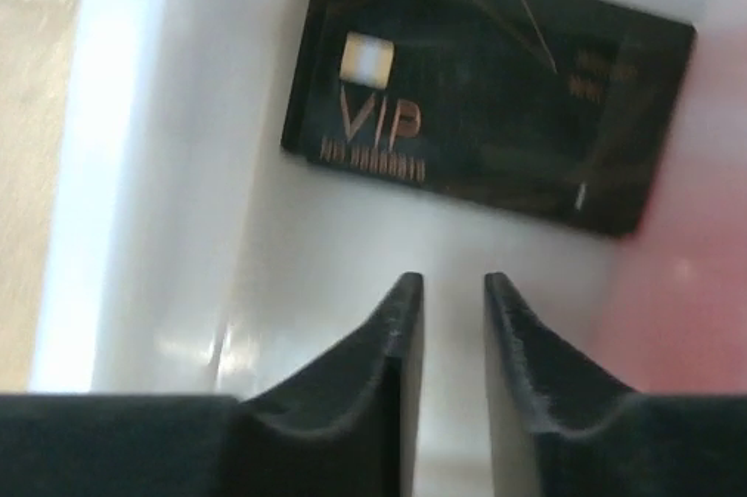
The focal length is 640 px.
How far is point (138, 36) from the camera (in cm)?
8.2
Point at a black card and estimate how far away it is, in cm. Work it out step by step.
Location: (486, 84)
Edge pixels: (303, 39), (667, 130)
Size in the image = √((667 - 303)² + (130 - 39)²) = 375 px
True size ≈ 9.1 cm
Distance = focal length · true size / size in the image = 640 · 9.1 / 375 = 15.5 cm
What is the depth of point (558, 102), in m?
0.154
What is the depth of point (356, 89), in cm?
15.1
